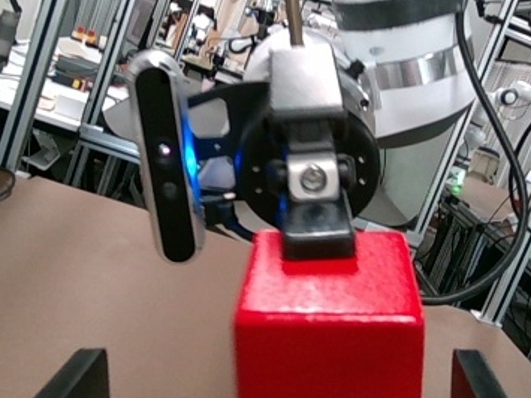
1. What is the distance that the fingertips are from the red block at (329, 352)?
1.9in
